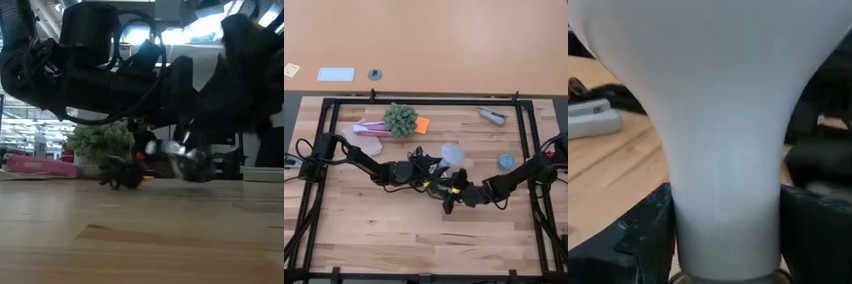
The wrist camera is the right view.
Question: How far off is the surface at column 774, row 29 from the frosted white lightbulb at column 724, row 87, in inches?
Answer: 0.6 inches.

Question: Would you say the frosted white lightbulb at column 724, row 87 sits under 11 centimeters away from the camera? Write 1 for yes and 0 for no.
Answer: 1

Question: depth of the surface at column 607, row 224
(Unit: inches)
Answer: 9.9 inches.

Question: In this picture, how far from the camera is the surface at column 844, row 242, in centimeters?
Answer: 6.6 centimeters.

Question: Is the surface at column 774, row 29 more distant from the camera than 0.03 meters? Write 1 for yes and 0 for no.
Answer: 1

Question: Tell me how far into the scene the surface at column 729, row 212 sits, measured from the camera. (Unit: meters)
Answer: 0.084 meters.

